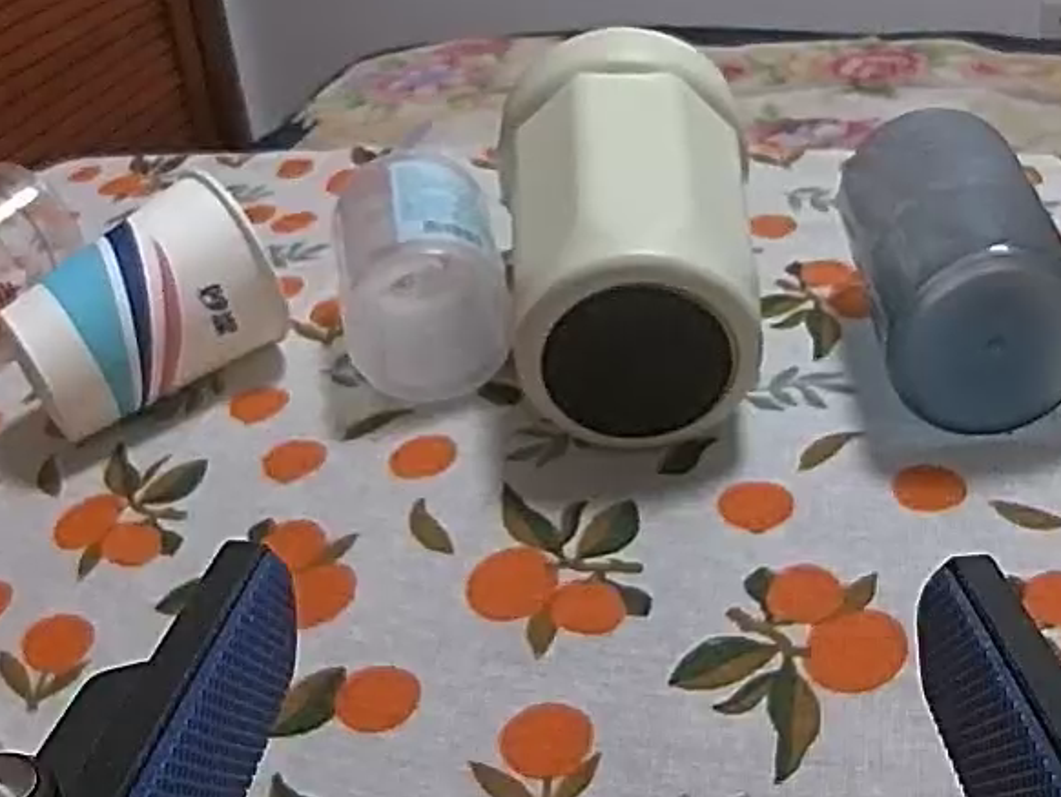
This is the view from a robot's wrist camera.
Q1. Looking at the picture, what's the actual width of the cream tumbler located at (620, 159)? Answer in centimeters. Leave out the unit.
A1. 6.7

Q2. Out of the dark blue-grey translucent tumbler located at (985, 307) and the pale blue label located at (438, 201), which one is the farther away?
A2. pale blue label

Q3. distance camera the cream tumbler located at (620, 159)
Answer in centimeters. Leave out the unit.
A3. 33.0

